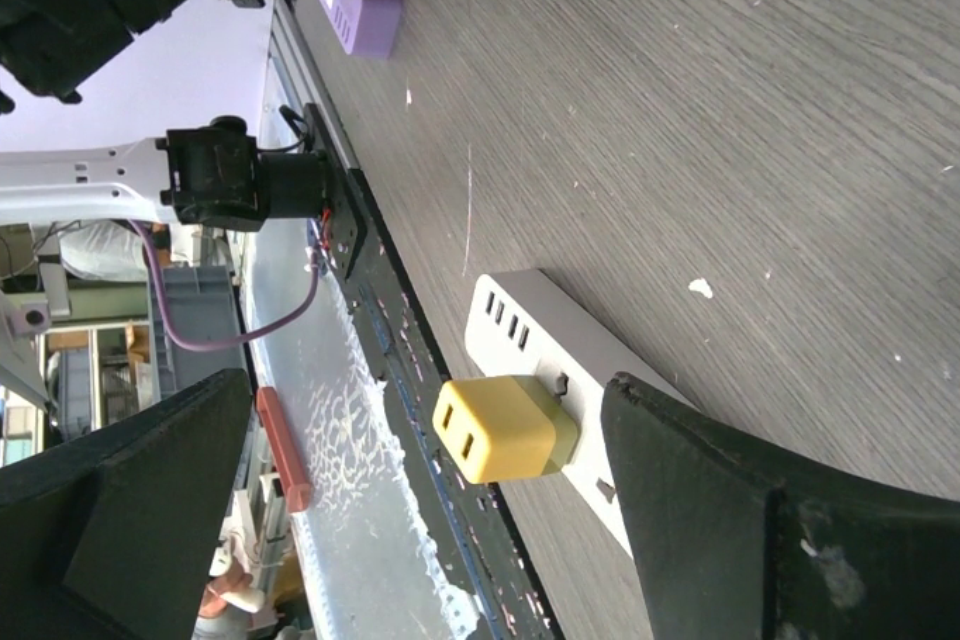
Question: If the gripper shifted slightly left, as seen from its camera, would its distance to the white power strip become larger or smaller?
Answer: larger

Question: Should an alarm that triggers when the white power strip is left of the gripper in the camera view stay silent?
Answer: yes

